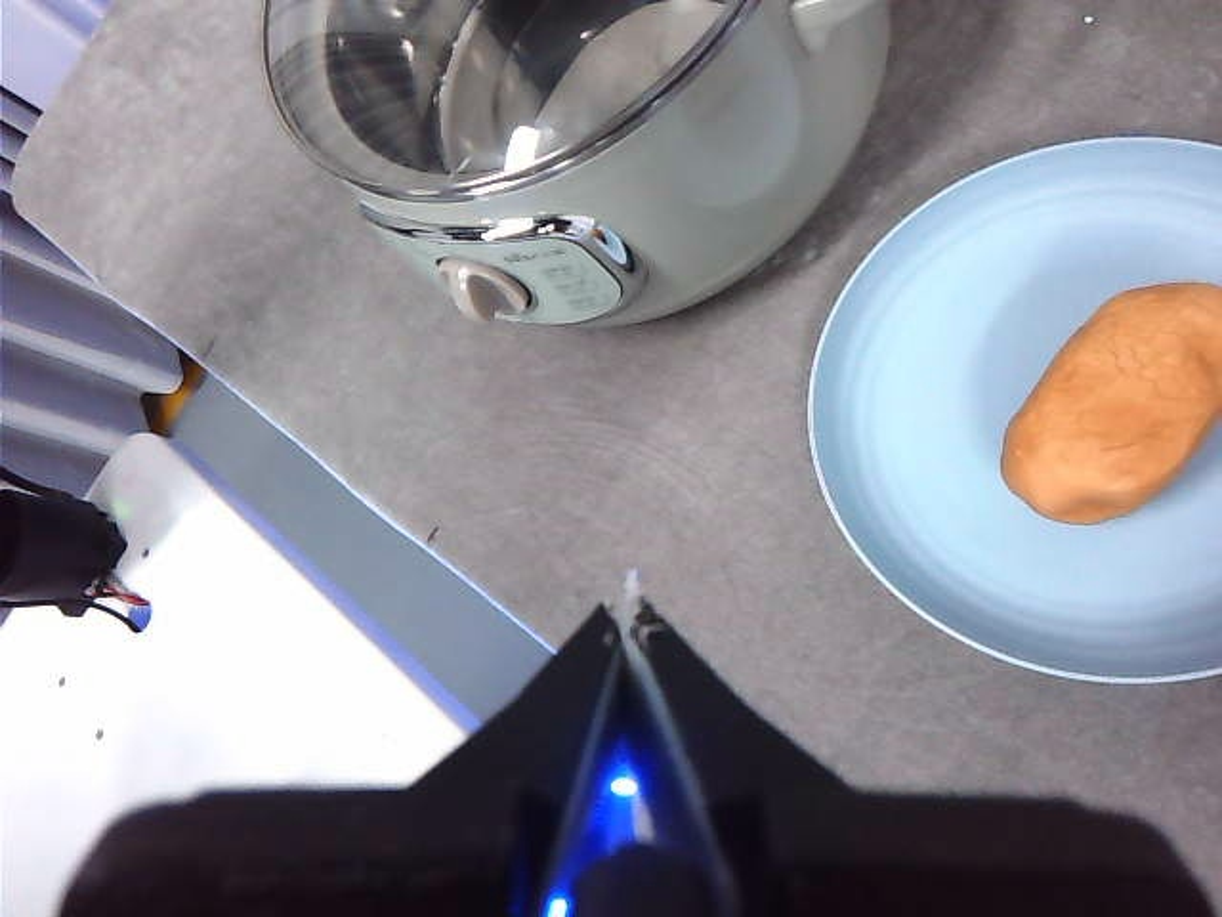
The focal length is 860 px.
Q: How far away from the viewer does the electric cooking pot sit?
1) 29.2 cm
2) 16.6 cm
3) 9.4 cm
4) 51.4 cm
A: 1
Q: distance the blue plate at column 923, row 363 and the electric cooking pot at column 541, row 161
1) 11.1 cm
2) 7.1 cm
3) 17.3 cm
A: 3
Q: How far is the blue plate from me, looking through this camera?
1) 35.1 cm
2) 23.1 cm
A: 1
